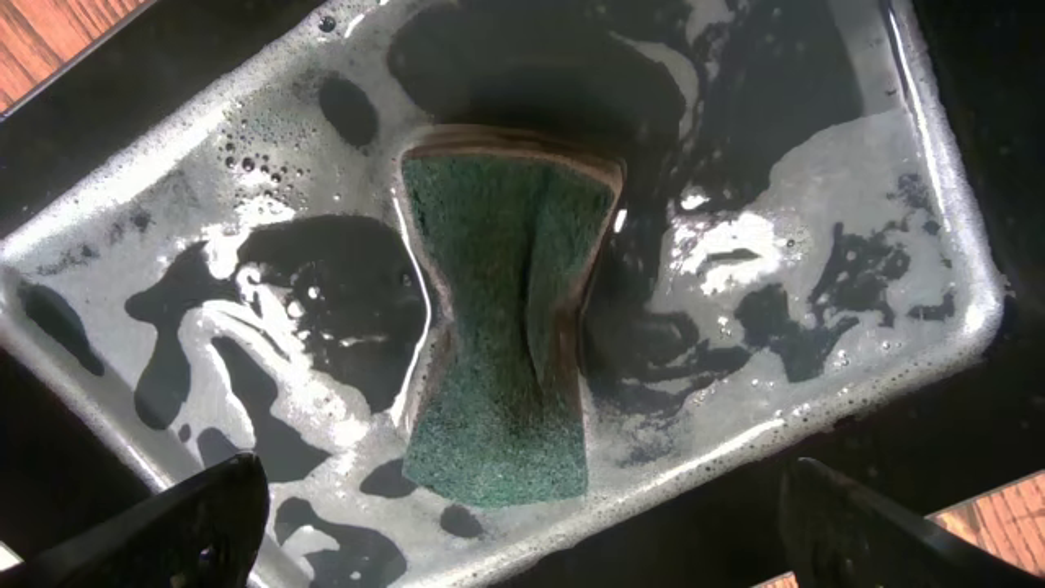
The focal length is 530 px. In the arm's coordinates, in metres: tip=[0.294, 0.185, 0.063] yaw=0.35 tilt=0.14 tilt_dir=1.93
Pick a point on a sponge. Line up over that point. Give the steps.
Sponge: at (497, 311)
Spot straight below the gripper: (520, 387)
Offset right in the picture: about -0.006 m
Offset up in the picture: about 0.019 m
Picture right, in the arm's axes = (cos(yaw), sin(yaw)) = (cos(0.35), sin(0.35)) = (0.939, 0.343)
Picture up, in the arm's axes = (-sin(yaw), cos(yaw)) = (-0.343, 0.939)
Move = offset right * picture right + offset up * picture up = -0.006 * (0.939, 0.343) + 0.019 * (-0.343, 0.939) = (-0.012, 0.016) m
New position = tip + move = (0.294, 0.185) + (-0.012, 0.016) = (0.282, 0.201) m
Length of the move = sqrt((-0.012)^2 + 0.016^2) = 0.02000 m
Already lined up (within 0.02 m)? 0.02000 >= 0.02, so no
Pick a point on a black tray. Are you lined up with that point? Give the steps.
Black tray: at (849, 245)
Spot straight below the gripper: (520, 387)
Offset right in the picture: about 0.091 m
Offset up in the picture: about 0.031 m
Picture right, in the arm's axes = (cos(yaw), sin(yaw)) = (cos(0.35), sin(0.35)) = (0.939, 0.343)
Picture up, in the arm's axes = (-sin(yaw), cos(yaw)) = (-0.343, 0.939)
Move = offset right * picture right + offset up * picture up = 0.091 * (0.939, 0.343) + 0.031 * (-0.343, 0.939) = (0.075, 0.060) m
New position = tip + move = (0.294, 0.185) + (0.075, 0.060) = (0.369, 0.245) m
Length of the move = sqrt(0.075^2 + 0.060^2) = 0.096 m
Lined up (within 0.02 m)? 0.096 >= 0.02, so no
